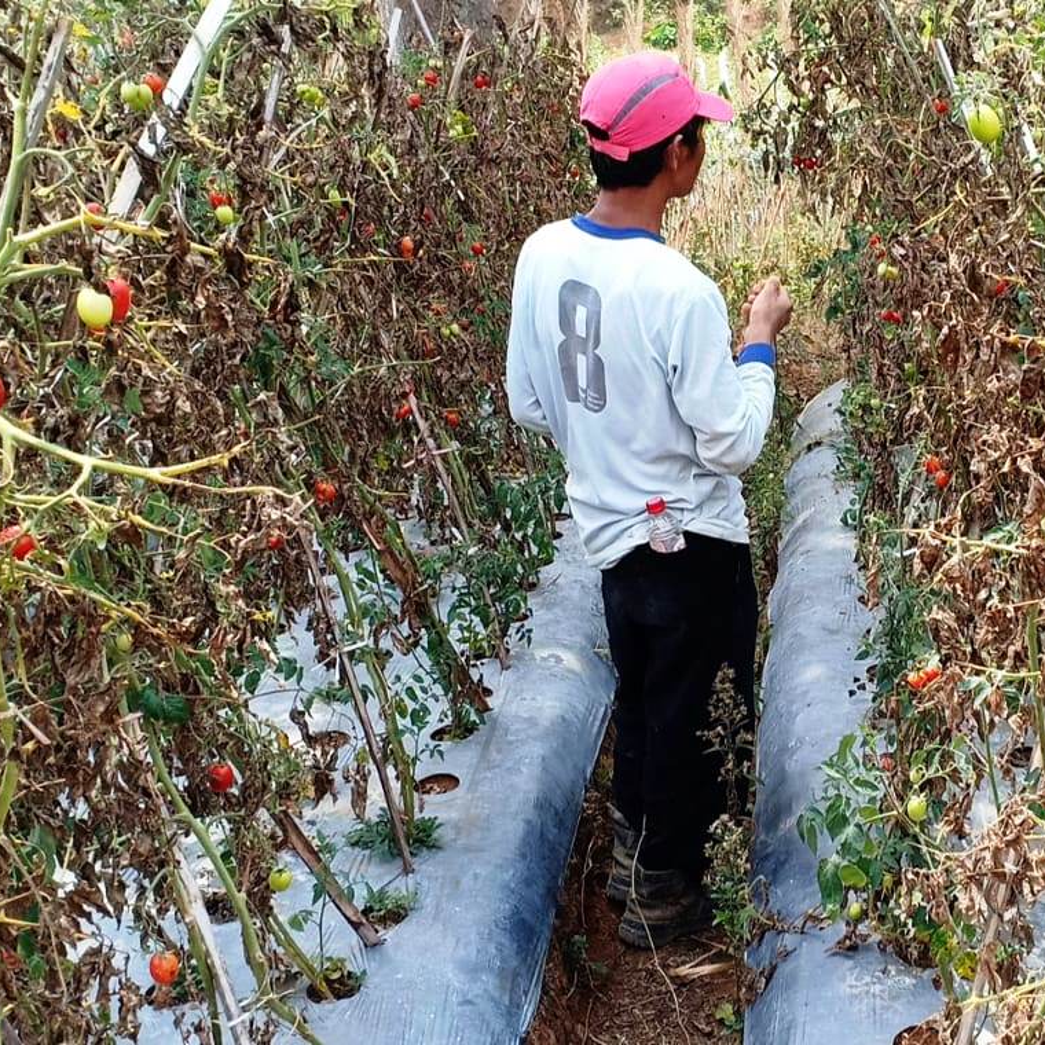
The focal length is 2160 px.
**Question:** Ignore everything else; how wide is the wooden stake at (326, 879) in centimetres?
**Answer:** My estimate is 3 centimeters.

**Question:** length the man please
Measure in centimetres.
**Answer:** I'd put the man at 160 centimeters.

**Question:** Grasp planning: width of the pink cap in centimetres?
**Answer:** 16 centimeters or so.

